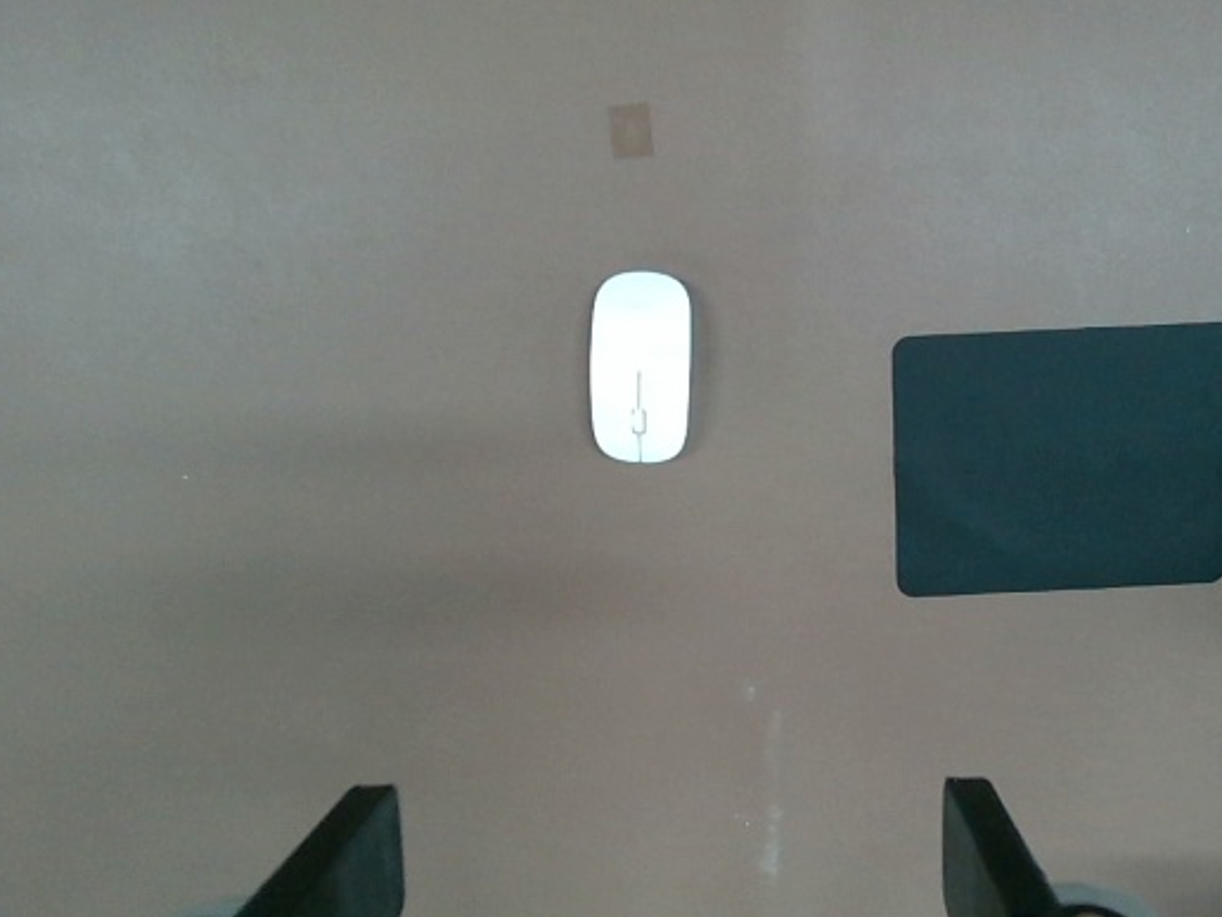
The mouse seen at [640, 368]: how wide? Answer in metres.
The width across the mouse seen at [640, 368] works out to 0.060m.
Report the longest visible dimension of the mouse seen at [640, 368]. Answer in metres.
The longest side of the mouse seen at [640, 368] is approximately 0.114m.
What distance separates the mouse seen at [640, 368] from the camera? Answer in metres.
From the viewpoint of this photo, the mouse seen at [640, 368] is 0.540m away.
